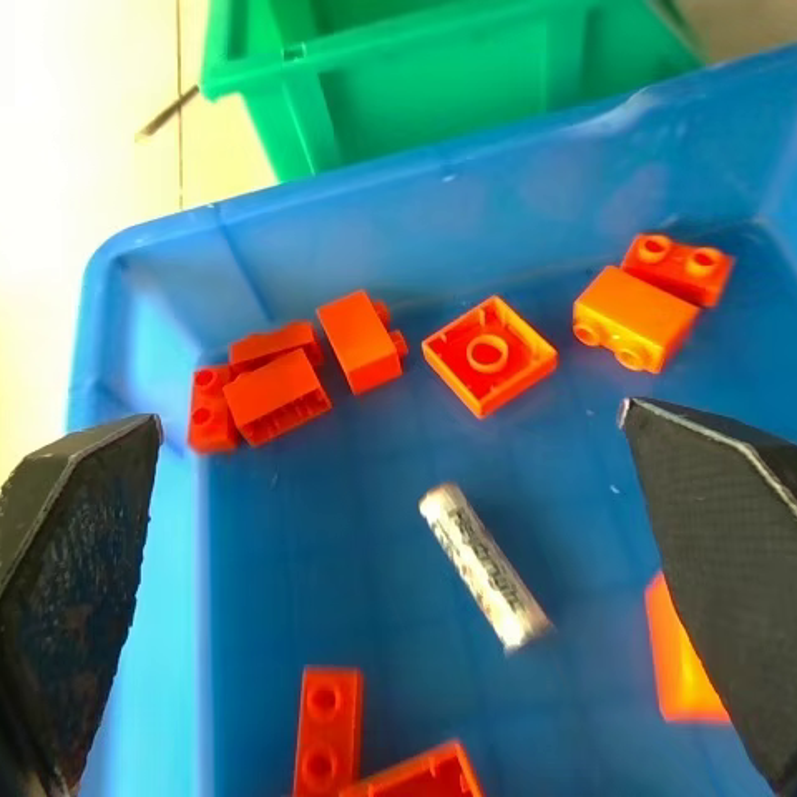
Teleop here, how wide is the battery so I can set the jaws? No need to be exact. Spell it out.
Fourteen millimetres.
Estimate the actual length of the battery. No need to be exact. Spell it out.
Forty-eight millimetres.
